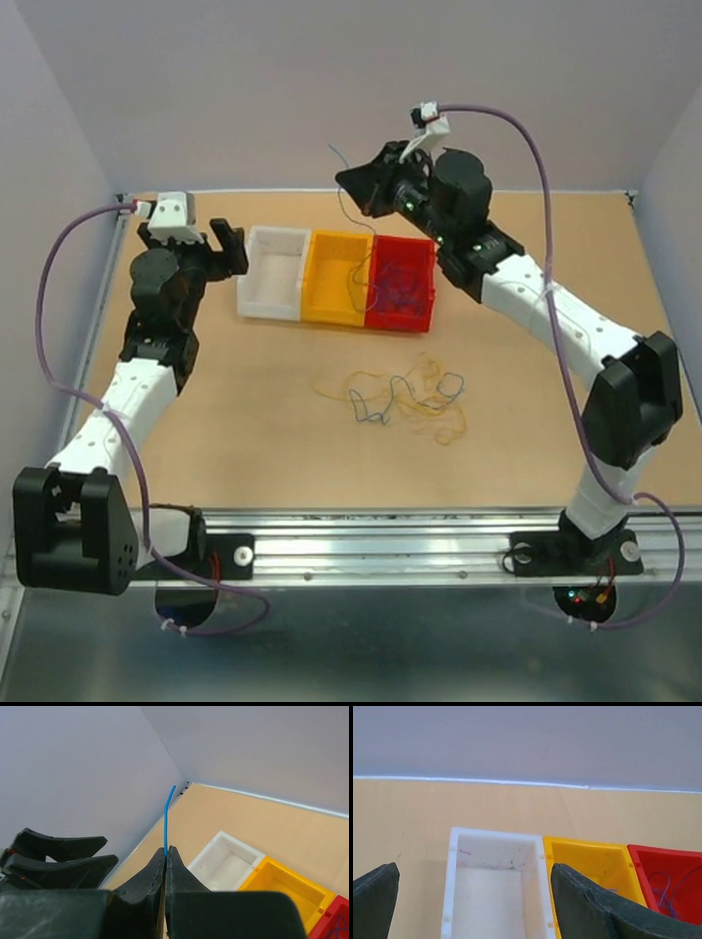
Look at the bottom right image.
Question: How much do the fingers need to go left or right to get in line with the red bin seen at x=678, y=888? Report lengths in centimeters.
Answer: 29.3 centimeters to the right

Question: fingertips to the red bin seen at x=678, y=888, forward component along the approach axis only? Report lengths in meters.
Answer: roughly 0.150 meters

